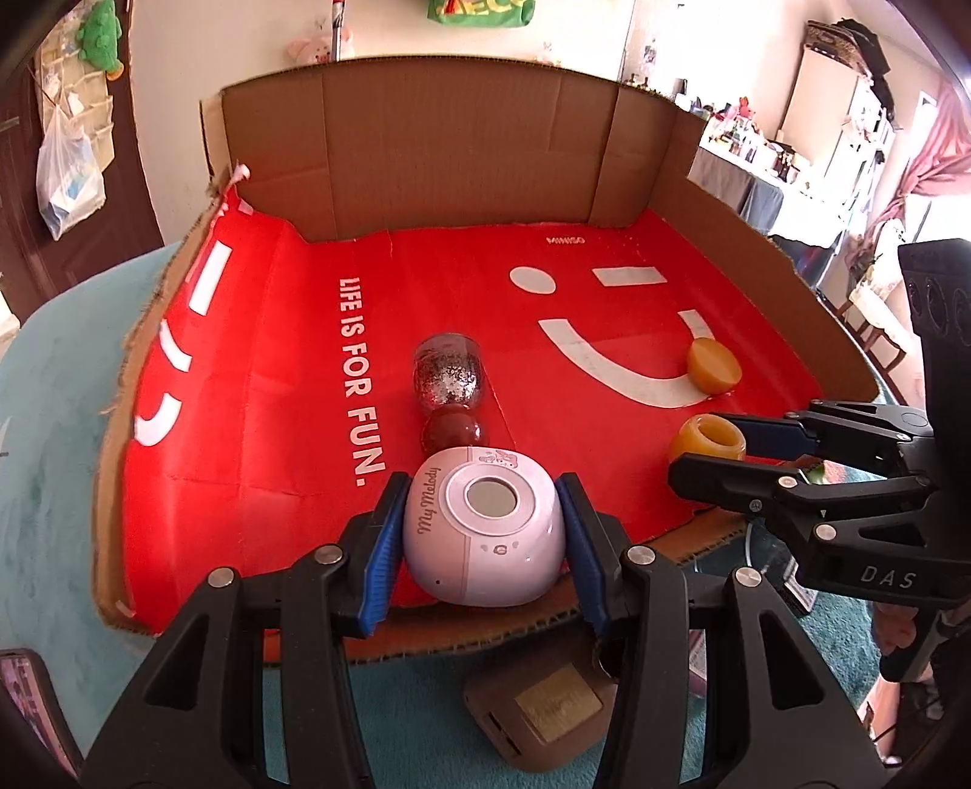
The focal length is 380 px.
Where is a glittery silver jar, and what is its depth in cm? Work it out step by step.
Location: (446, 360)
Edge pixels: (413, 375), (482, 368)
Apparent size = sqrt((482 - 413)^2 + (375 - 368)^2) = 69 px
Real size ≈ 2.9 cm
Distance from the camera = focal length * real size / apparent size = 380 * 2.9 / 69 = 16.0 cm
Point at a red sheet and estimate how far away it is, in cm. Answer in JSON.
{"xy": [244, 472], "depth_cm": 12.0}
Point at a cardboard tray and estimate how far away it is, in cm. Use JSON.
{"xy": [349, 149], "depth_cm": 20.4}
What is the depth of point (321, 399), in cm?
16.4
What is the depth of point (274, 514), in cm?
12.0
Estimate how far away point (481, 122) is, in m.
0.214
